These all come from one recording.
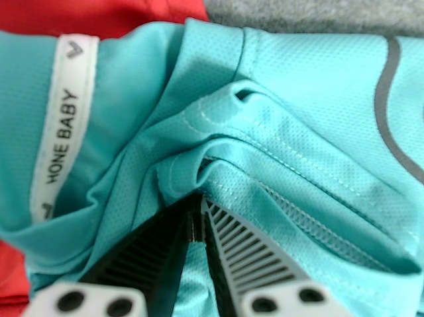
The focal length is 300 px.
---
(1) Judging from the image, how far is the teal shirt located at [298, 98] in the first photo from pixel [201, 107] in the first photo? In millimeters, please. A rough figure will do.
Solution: 40
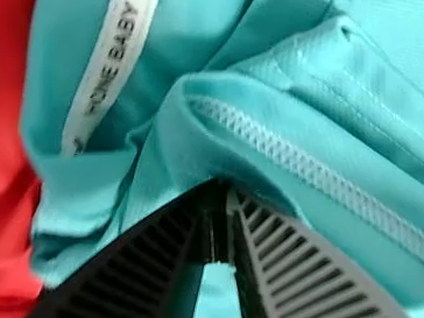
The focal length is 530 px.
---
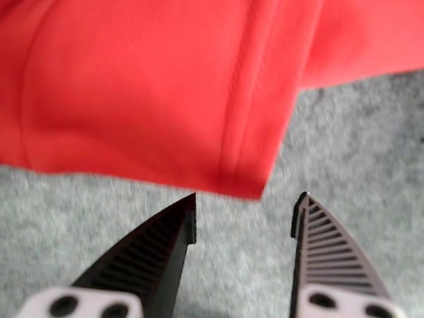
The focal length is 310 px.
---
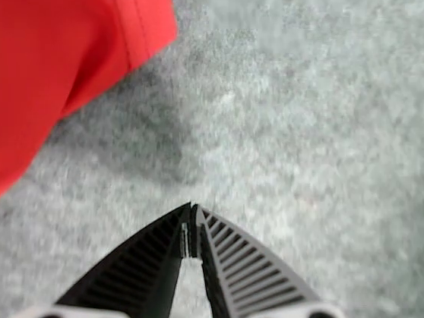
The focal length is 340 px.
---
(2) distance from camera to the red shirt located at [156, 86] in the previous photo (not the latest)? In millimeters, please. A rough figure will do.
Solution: 146
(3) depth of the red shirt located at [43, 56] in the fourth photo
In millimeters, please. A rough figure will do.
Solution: 103
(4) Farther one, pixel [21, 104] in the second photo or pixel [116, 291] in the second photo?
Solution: pixel [21, 104] in the second photo
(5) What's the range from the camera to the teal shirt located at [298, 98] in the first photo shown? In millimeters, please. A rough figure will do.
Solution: 118
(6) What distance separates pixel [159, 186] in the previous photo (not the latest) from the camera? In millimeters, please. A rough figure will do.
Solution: 164
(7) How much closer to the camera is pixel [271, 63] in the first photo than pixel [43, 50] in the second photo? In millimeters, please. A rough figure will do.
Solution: 21
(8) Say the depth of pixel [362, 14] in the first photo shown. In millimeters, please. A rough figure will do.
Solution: 118
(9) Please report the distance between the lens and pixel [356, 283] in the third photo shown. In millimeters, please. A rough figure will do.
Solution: 81
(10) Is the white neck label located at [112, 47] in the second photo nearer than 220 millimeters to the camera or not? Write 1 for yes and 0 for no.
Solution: 1
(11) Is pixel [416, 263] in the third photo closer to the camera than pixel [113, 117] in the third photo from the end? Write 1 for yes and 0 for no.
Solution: 0
